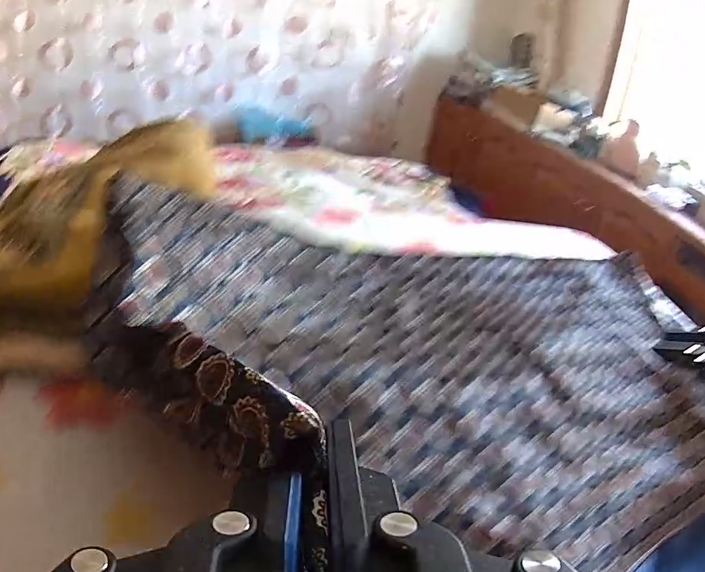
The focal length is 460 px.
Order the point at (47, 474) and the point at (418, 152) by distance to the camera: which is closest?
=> point at (47, 474)
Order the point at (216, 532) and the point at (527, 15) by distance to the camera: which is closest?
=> point at (216, 532)
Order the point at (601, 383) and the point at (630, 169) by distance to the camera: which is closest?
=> point at (601, 383)
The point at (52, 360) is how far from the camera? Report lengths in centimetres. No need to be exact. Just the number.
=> 20
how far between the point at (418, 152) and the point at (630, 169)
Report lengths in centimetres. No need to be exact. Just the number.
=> 110
